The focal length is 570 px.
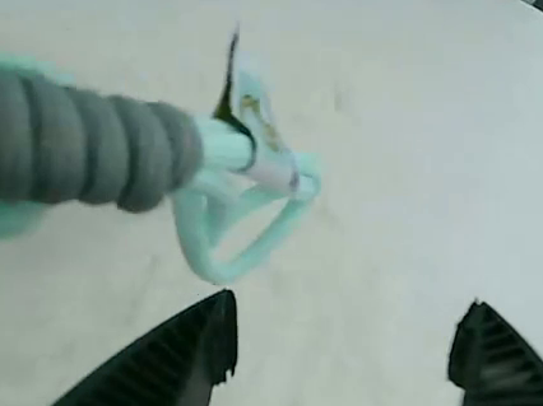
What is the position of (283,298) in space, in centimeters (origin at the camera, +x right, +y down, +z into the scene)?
(0.6, 5.1, 30.6)

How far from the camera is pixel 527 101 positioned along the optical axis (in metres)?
0.416

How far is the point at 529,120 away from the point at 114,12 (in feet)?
0.950

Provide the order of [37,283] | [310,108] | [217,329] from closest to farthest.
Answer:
[217,329] < [37,283] < [310,108]

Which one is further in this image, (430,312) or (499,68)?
(499,68)

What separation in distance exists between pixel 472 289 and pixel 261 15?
0.715 feet

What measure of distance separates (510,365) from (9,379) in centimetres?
22.3

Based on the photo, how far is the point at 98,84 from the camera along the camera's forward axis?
326mm

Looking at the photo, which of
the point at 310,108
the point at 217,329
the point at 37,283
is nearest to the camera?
the point at 217,329

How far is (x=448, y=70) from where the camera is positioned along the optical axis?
407 mm

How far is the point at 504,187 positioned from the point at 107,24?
10.63 inches

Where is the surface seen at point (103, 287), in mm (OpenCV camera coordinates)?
(-82, 41, 282)

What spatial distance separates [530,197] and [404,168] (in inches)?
3.61

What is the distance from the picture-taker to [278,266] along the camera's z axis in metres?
0.312

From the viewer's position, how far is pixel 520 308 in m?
0.346

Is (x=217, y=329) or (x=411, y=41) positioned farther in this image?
(x=411, y=41)

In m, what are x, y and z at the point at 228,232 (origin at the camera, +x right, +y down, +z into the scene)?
(-0.023, 0.016, 0.311)

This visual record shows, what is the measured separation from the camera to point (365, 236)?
33.6cm

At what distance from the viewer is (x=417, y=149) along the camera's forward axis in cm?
37.1

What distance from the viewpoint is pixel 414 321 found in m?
0.323

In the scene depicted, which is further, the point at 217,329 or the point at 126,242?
the point at 126,242

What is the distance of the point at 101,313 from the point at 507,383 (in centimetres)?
21.5

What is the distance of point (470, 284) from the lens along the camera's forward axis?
343 mm
